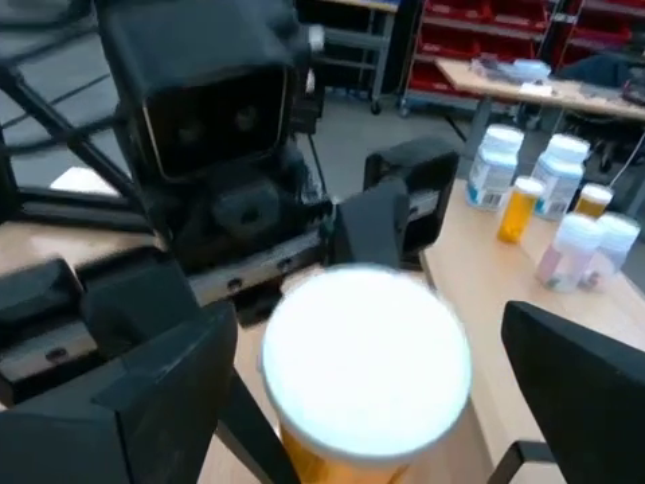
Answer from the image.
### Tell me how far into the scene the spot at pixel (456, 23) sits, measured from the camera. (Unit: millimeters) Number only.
3747

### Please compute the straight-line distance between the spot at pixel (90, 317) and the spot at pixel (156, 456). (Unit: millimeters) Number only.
66

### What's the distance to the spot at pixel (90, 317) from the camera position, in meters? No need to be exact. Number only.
0.12

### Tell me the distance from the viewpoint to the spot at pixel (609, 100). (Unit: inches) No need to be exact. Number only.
95

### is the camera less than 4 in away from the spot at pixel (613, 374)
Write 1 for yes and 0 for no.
1

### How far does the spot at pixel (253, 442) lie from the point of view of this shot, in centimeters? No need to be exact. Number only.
11

